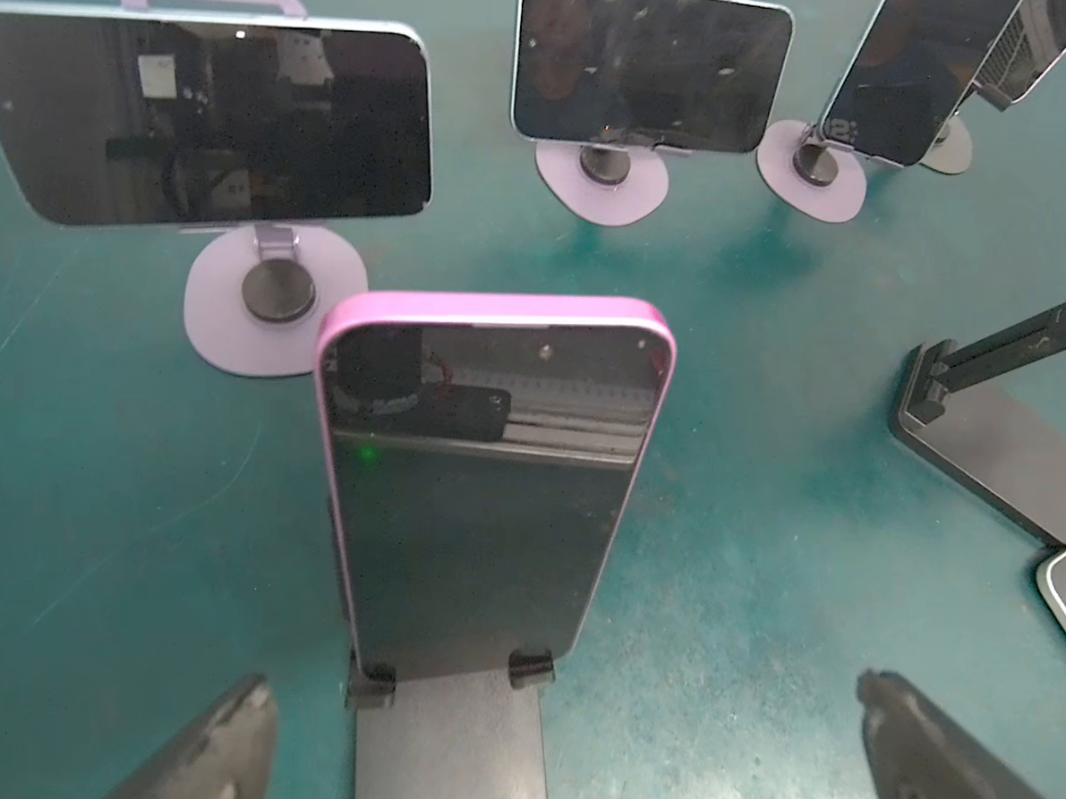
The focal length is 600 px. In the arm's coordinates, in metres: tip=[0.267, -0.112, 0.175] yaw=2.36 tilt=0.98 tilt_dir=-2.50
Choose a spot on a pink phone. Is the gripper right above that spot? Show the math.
Pink phone: pixel (490, 401)
Going straight down, the gripper lands at: (468, 718)
Error right in the picture ≈ -0.014 m (measured in the arm's xy plane; from this camera angle, the point appears right of the landing spot)
Error up in the picture ≈ 0.054 m
Picture right, in the arm's axes = (cos(yaw), sin(yaw)) = (cos(2.36), sin(2.36)) = (-0.710, 0.704)
Picture up, in the arm's axes = (-sin(yaw), cos(yaw)) = (-0.704, -0.710)
Move = error right × picture right + error up × picture up = -0.014 × (-0.710, 0.704) + 0.054 × (-0.704, -0.710) = (-0.028, -0.048) m
Target = tip + move = (0.267, -0.112) + (-0.028, -0.048) = (0.239, -0.160) m
Distance to move = √((-0.028)² + (-0.048)²) = 0.056 m
Lined up (within 0.02 m)? 0.056 ≥ 0.02, so no
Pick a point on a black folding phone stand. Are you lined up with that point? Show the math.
Black folding phone stand: pixel (962, 423)
Going straight down, the gripper lands at: (468, 718)
Error right in the picture ≈ 0.279 m
Error up in the picture ≈ 0.142 m
Picture right, in the arm's axes = (cos(yaw), sin(yaw)) = (cos(2.36), sin(2.36)) = (-0.710, 0.704)
Picture up, in the arm's axes = (-sin(yaw), cos(yaw)) = (-0.704, -0.710)
Move = error right × picture right + error up × picture up = 0.279 × (-0.710, 0.704) + 0.142 × (-0.704, -0.710) = (-0.298, 0.096) m
Target = tip + move = (0.267, -0.112) + (-0.298, 0.096) = (-0.031, -0.016) m
Distance to move = √((-0.298)² + 0.096²) = 0.313 m
Lined up (within 0.02 m)? 0.313 ≥ 0.02, so no
